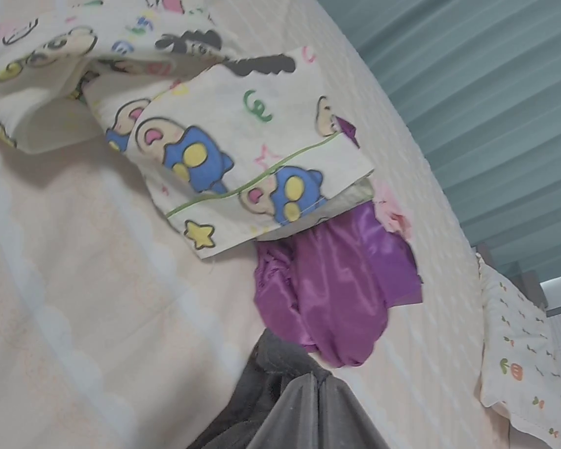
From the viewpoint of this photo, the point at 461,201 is one hundred fifteen centimetres away.
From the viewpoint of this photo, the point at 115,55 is eleven centimetres away.
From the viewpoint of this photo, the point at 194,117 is fourteen centimetres away.
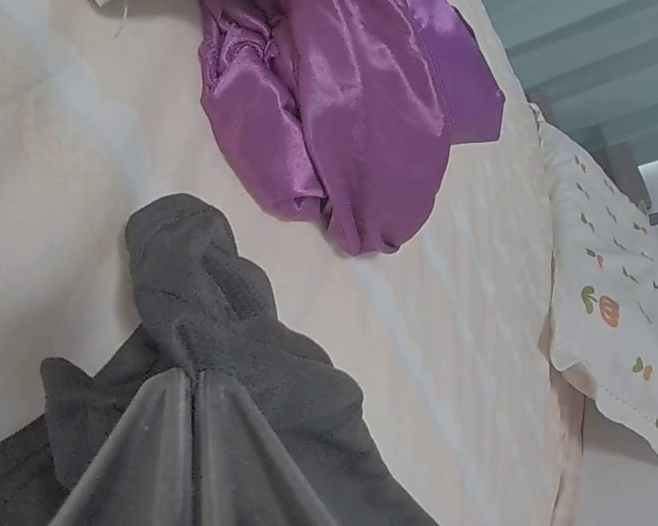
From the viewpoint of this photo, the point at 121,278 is eleven centimetres away.
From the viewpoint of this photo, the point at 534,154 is eighty-four centimetres away.
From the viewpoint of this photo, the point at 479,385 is thirty-six centimetres away.
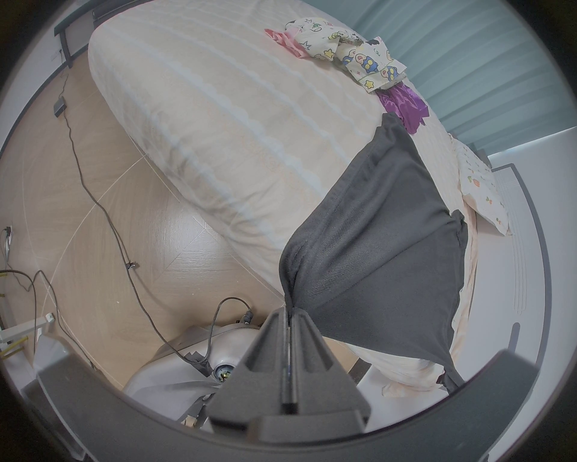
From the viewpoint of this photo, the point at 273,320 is eight centimetres away.
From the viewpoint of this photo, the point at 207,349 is twenty-five centimetres away.
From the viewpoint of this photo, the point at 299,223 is sixteen centimetres away.
